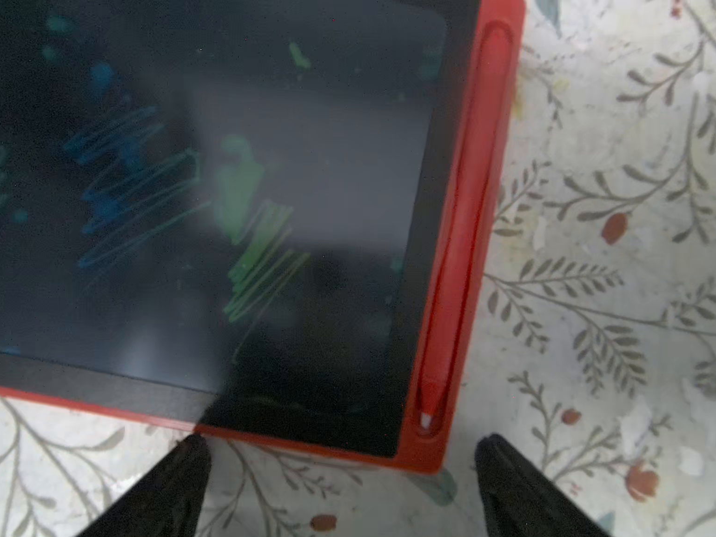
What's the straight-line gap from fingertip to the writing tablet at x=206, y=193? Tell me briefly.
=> Estimated at 3.3 in.
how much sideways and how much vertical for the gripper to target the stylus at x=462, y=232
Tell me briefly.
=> About 1.4 in to the right and 2.1 in up.
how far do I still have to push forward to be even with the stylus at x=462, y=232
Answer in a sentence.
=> That'd be 1.2 in.
